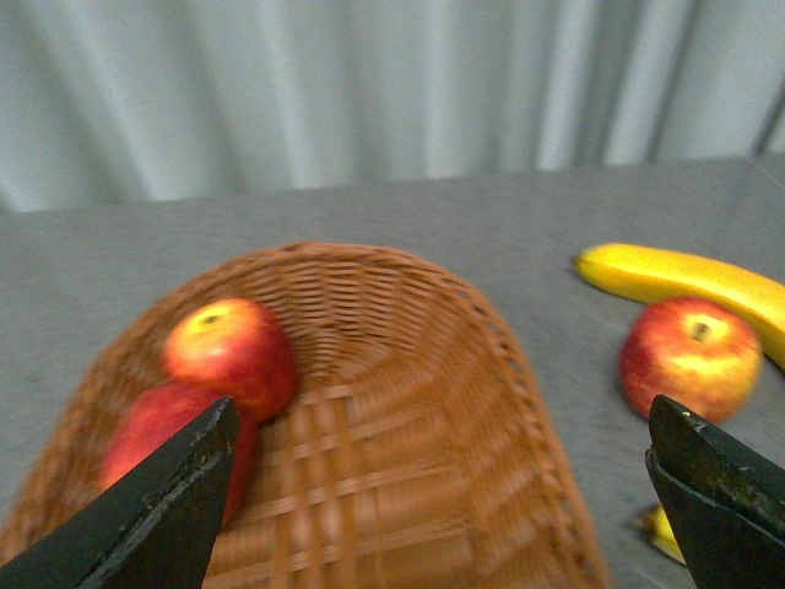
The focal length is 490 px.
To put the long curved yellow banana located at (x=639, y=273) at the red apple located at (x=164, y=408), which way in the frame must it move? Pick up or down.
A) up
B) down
B) down
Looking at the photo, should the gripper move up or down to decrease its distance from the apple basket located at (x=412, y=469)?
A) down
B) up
A) down
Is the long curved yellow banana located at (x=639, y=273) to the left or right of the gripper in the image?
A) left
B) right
B) right
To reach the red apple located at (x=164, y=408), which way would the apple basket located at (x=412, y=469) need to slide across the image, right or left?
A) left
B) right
A) left
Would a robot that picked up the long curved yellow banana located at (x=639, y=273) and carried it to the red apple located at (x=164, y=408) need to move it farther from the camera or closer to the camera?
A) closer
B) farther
A) closer
